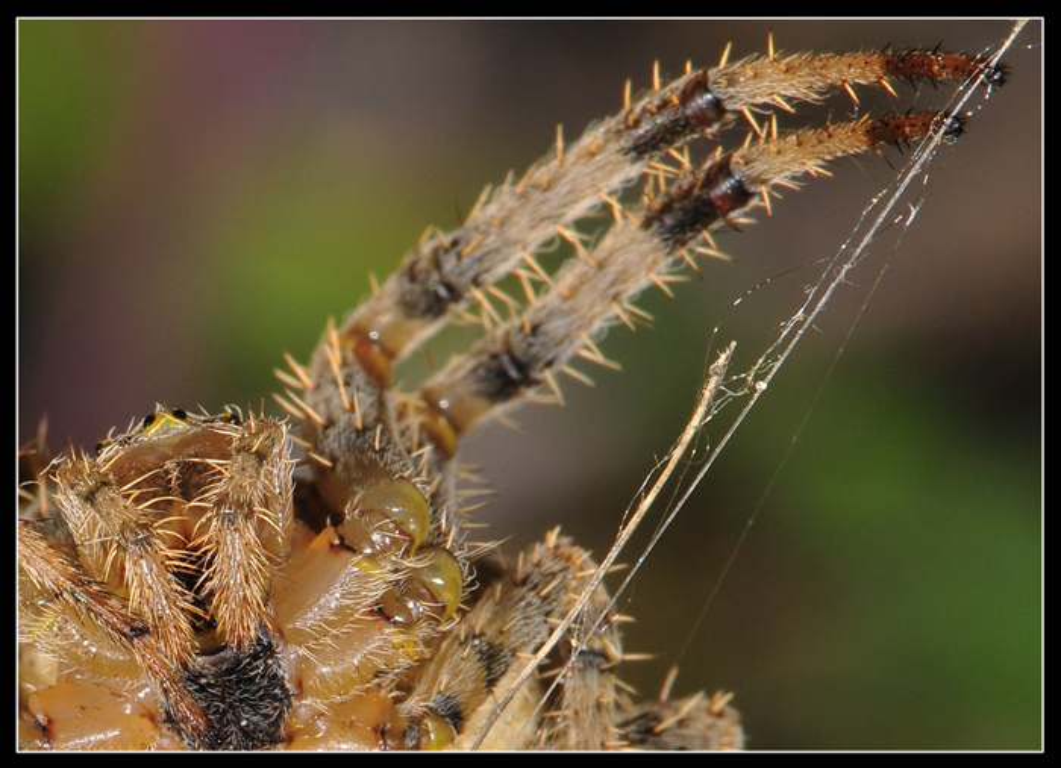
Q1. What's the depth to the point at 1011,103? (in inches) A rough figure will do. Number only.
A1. 1

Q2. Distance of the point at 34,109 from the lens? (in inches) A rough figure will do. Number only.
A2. 1

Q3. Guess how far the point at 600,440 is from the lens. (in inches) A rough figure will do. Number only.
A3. 1

